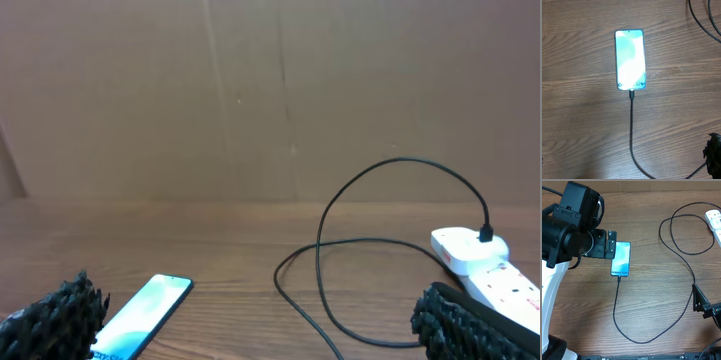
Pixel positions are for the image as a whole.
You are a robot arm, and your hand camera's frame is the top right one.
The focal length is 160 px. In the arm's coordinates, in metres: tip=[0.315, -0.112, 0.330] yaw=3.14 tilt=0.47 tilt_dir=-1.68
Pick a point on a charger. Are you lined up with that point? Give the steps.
Charger: pixel (632, 124)
Where the gripper would land: (611, 104)
Gap right in the image ≈ 0.056 m
Gap up in the image ≈ -0.053 m
Image right, in the arm's axes = (cos(yaw), sin(yaw)) = (cos(3.14), sin(3.14)) = (-1.000, 0.002)
Image up, in the arm's axes = (-sin(yaw), cos(yaw)) = (-0.002, -1.000)
Move = gap right × image right + gap up × image up = 0.056 × (-1.000, 0.002) + (-0.053) × (-0.002, -1.000) = (-0.056, 0.053) m
New position = tip + move = (0.315, -0.112) + (-0.056, 0.053) = (0.259, -0.059) m
Length of the move = √((-0.056)² + 0.053²) = 0.077 m
Lined up (within 0.02 m)? 0.077 ≥ 0.02, so no
